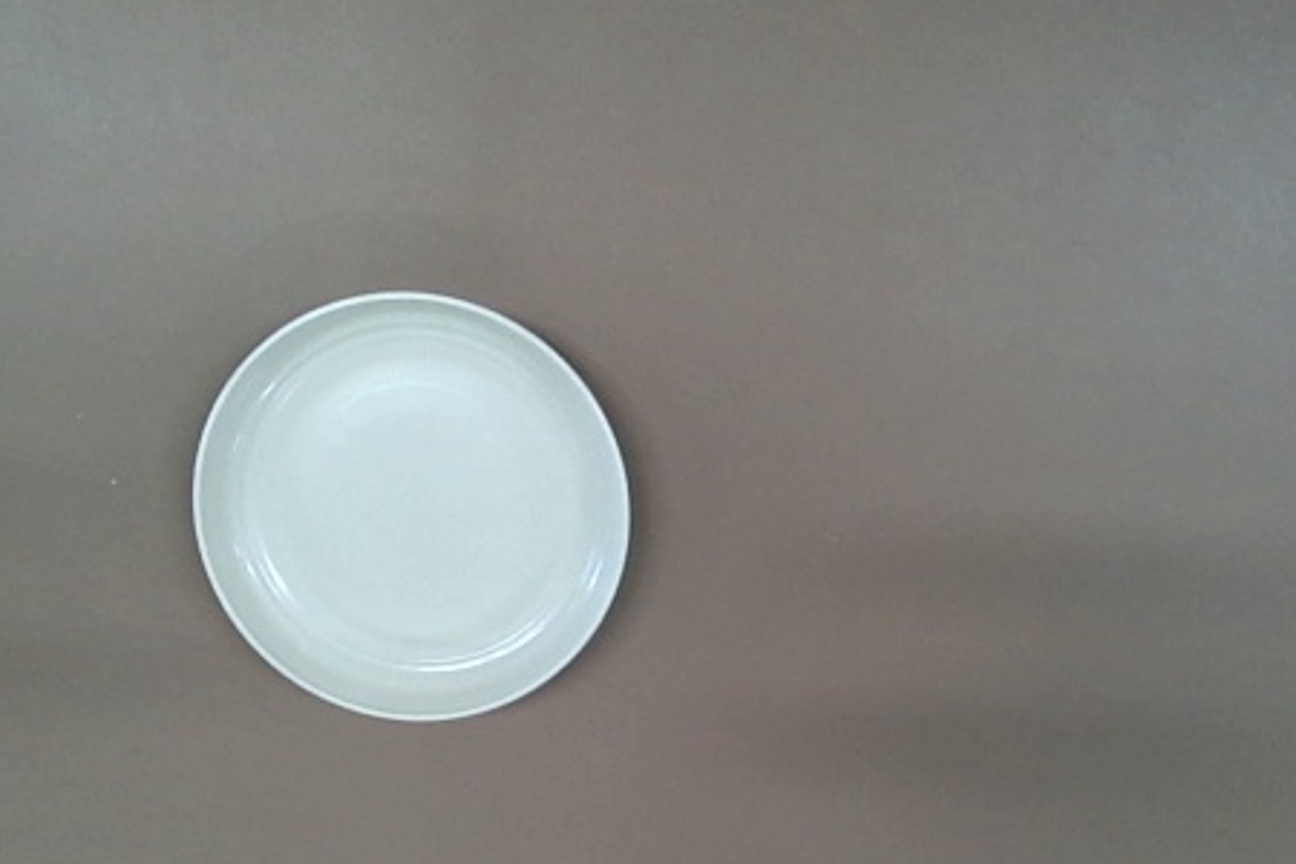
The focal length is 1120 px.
**Question:** Before I do anything, I need to know how wide the beige plate is. In inches, please.
**Answer:** 7.8

**Question:** Compute the depth of the beige plate in camera coordinates. In inches, please.
**Answer:** 20.8

